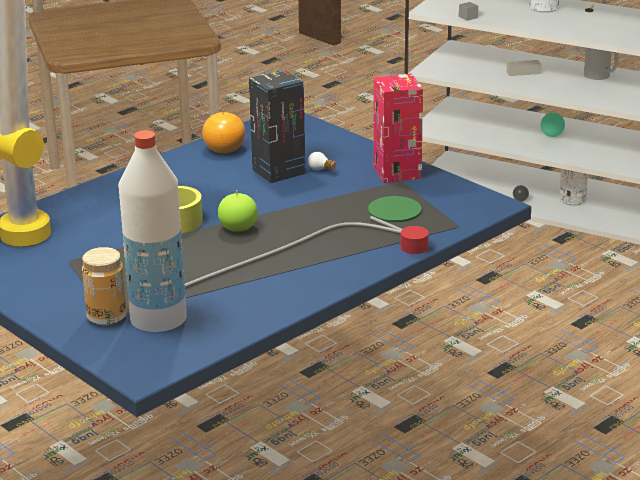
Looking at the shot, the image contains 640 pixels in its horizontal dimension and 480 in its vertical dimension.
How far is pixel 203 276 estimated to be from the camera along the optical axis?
246.7 centimetres

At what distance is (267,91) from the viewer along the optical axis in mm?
2699

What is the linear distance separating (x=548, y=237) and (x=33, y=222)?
1.658m

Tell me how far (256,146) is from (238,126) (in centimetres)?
9.4

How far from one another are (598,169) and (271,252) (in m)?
1.484

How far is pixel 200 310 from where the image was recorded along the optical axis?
7.834 feet

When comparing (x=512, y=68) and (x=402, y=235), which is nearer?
(x=402, y=235)

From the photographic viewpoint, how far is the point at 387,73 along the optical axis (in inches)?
190.86

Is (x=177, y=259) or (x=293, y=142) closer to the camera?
(x=177, y=259)

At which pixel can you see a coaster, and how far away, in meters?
(394, 209), 2.674 meters

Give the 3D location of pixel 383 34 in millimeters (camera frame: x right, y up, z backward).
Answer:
(216, 698, -5159)

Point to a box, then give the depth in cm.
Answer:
[277,125], 274.0 cm

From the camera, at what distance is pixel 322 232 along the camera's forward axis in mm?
2603

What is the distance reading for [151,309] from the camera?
7.586 ft

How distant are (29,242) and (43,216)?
0.185 ft

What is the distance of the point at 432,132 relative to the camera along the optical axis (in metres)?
4.001

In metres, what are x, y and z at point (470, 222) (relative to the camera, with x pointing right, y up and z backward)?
(0.261, 0.030, -2.637)

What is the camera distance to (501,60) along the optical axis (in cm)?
399.8
